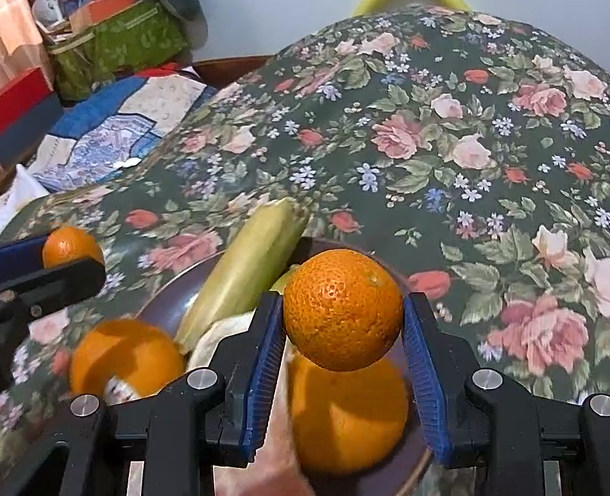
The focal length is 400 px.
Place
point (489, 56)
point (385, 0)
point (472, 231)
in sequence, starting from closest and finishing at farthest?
point (472, 231), point (489, 56), point (385, 0)

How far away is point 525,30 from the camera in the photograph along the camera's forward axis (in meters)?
0.41

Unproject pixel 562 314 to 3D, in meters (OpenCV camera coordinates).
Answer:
(0.153, 0.044, 0.202)

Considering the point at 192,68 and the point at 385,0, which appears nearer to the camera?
the point at 192,68

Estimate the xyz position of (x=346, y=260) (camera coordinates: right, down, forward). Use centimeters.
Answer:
(1.2, 0.4, 11.5)

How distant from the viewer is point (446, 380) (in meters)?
0.08

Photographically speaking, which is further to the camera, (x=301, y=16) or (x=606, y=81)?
(x=301, y=16)

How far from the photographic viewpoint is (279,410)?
5.65 inches

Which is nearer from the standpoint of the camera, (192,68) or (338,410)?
(338,410)

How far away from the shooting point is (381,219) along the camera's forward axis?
289mm

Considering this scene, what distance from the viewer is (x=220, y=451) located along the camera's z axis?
0.227 feet

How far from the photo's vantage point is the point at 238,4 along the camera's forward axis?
1.34m

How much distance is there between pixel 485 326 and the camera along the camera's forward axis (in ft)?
0.69

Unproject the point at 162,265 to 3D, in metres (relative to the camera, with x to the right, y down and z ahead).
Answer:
(-0.107, 0.015, 0.286)

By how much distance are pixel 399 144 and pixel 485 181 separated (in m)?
0.09

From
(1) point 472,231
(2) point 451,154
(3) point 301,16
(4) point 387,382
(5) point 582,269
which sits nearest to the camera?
(4) point 387,382

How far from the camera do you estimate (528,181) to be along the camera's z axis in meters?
0.28

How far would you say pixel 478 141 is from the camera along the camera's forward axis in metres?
0.32

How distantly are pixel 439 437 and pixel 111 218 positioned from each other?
34.1cm

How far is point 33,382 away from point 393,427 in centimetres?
24.8

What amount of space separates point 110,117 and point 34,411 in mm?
836

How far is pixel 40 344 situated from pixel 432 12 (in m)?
0.58

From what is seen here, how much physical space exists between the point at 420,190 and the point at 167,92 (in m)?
0.80
